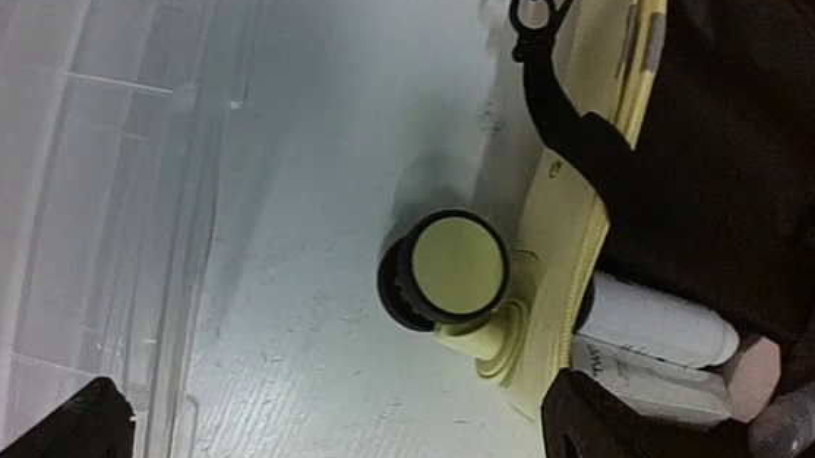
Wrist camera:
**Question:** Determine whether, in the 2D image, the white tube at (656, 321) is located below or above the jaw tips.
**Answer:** Above.

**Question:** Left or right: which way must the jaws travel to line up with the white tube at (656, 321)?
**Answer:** Right.

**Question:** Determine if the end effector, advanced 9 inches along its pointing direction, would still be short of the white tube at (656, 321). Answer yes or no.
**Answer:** No.

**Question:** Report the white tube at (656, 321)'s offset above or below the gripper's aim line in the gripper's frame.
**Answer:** Down 4.0 inches.

